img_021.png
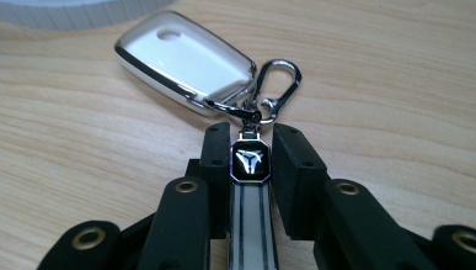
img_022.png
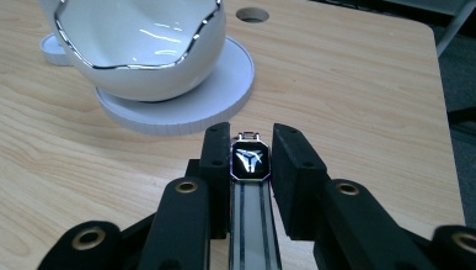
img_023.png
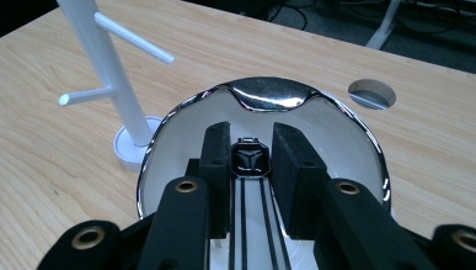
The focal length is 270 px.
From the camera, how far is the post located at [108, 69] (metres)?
0.19 m or so.
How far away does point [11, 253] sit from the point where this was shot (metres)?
0.21 m or so.
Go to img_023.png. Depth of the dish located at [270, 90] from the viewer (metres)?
About 0.14 m.
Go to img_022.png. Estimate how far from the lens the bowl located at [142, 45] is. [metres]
Approximately 0.27 m.
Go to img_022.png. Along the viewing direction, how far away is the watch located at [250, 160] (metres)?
Depth: 0.11 m.
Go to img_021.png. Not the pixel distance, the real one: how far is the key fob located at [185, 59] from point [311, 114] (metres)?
~0.07 m
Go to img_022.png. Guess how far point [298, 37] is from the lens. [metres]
It's about 0.36 m away.
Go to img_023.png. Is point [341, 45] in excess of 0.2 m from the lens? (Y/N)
Y.
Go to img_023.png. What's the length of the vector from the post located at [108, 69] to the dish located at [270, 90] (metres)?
roughly 0.12 m
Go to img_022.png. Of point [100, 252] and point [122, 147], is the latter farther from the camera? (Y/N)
Y.
